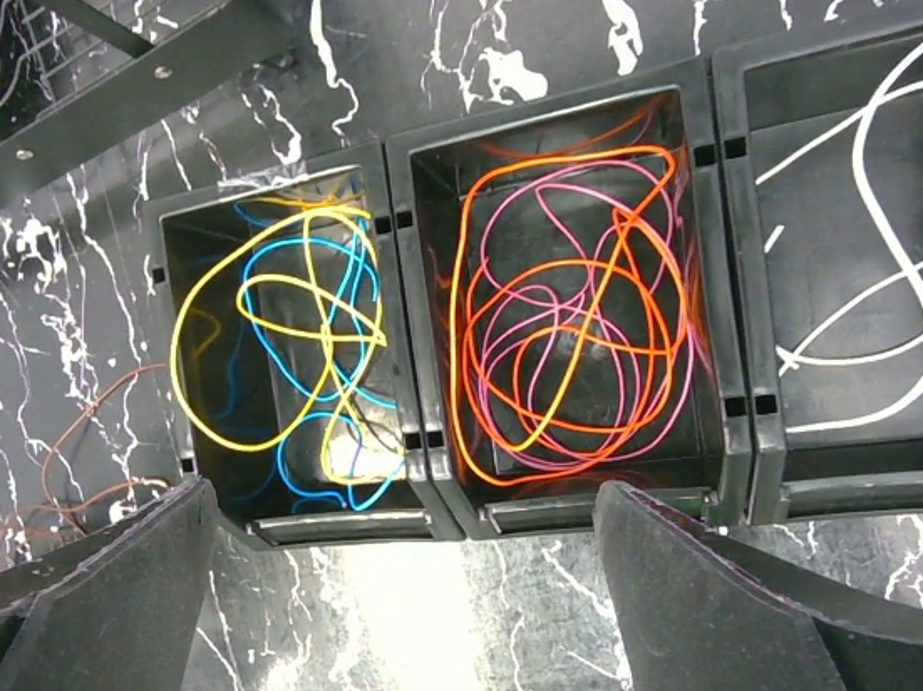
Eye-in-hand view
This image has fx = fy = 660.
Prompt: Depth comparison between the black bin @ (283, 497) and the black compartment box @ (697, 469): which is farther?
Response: I think the black bin.

